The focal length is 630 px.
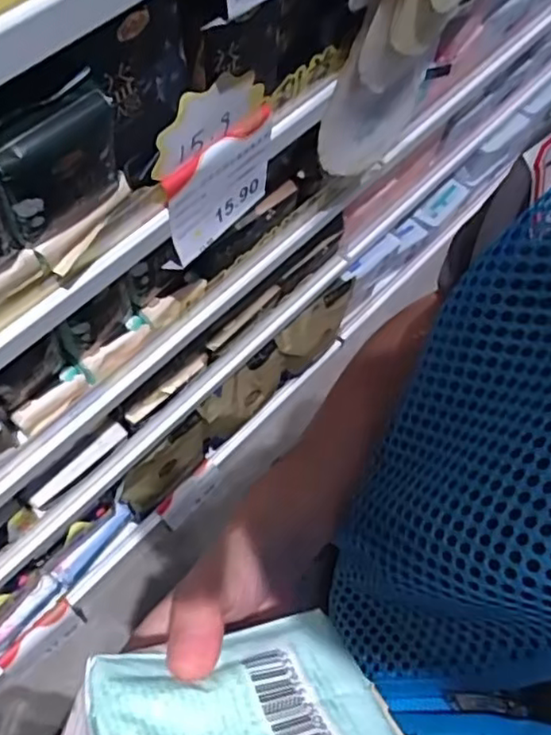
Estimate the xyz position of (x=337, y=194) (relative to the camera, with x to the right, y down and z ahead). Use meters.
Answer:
(0.086, -0.255, 0.924)

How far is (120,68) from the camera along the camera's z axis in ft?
1.412

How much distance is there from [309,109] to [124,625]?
1.090m

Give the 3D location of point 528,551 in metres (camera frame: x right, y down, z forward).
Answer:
(0.087, 0.064, 0.237)

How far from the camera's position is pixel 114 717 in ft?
0.633

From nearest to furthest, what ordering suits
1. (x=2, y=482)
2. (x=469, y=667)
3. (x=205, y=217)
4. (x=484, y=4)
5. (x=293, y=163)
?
(x=469, y=667) < (x=205, y=217) < (x=2, y=482) < (x=293, y=163) < (x=484, y=4)

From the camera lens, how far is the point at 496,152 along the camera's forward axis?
159.5 centimetres

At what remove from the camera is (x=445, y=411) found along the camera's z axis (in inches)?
12.13

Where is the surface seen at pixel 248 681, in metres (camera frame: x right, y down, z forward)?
(-0.010, 0.106, 0.221)

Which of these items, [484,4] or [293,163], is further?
[484,4]

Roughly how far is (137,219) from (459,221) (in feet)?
4.147

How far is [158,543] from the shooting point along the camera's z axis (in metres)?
1.369

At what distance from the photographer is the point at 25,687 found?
124.2 cm

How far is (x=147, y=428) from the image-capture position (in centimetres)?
101.0

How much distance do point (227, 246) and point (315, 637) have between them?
0.604m

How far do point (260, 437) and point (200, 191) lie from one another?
0.994 m

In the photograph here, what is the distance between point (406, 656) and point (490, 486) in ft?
0.432

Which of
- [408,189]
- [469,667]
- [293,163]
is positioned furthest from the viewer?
[408,189]

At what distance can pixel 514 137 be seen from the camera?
1617mm

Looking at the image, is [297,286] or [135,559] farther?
[135,559]

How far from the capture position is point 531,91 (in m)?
1.542

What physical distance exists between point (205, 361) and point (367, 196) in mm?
415

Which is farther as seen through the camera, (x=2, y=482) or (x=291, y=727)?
(x=2, y=482)
